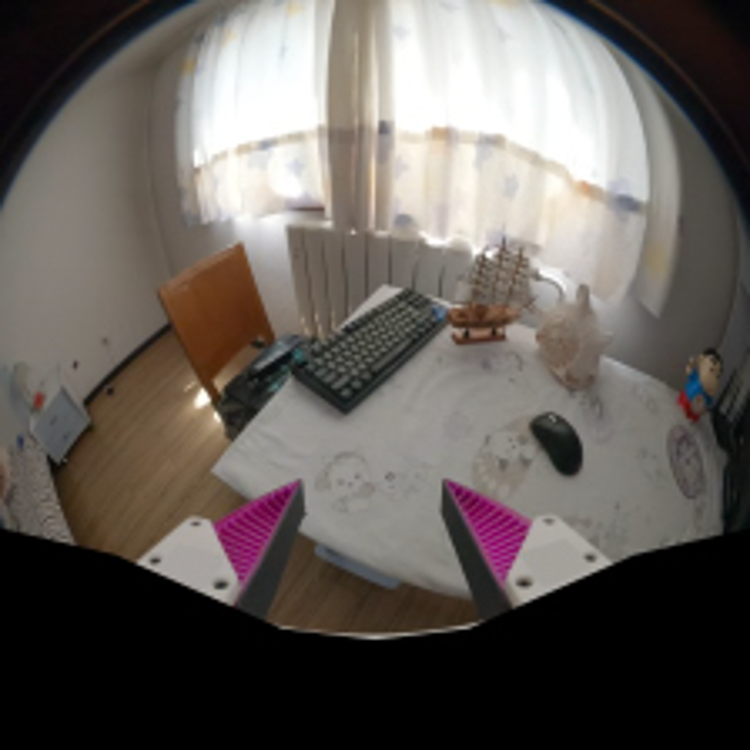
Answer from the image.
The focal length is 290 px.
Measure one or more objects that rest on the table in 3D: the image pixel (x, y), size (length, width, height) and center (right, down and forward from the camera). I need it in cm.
black computer mouse: [560, 443], [11.8, 5.5, 3.7], [29.8, 11.2, 39.8] cm

